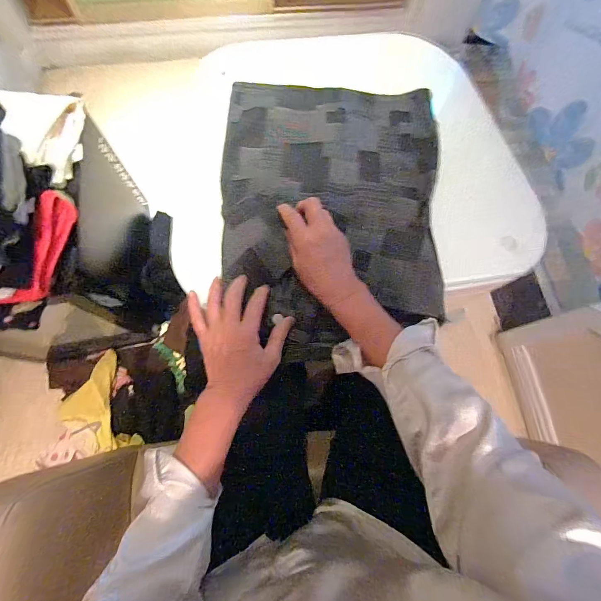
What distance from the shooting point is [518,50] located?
1.05m

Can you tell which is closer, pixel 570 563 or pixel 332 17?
pixel 570 563

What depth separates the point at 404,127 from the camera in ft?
1.75

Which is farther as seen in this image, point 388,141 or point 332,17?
point 332,17

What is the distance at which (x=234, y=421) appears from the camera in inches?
14.54

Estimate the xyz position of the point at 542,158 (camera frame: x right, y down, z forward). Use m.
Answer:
(0.793, -0.463, 1.043)

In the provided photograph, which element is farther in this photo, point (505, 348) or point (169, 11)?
point (169, 11)

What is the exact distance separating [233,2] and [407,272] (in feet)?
4.43

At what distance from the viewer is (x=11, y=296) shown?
483mm

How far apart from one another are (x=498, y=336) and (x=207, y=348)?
95.7 cm

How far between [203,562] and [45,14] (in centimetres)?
172.6

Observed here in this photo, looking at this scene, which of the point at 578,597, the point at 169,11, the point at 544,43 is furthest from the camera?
the point at 169,11

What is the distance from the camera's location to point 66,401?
31.87 inches

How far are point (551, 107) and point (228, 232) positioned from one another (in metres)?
1.12

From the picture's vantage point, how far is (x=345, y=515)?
393mm

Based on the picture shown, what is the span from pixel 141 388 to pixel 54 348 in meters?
0.32

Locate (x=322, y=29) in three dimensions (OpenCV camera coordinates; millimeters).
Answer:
(88, -1092, 1284)

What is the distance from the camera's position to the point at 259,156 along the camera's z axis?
51.5cm

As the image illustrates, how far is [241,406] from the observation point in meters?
0.38

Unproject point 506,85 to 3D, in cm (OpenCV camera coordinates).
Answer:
(72.9, -76.0, 112.7)

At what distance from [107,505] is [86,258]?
0.63 metres

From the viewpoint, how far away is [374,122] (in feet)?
1.76

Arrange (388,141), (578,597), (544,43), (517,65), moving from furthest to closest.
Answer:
1. (517,65)
2. (544,43)
3. (388,141)
4. (578,597)
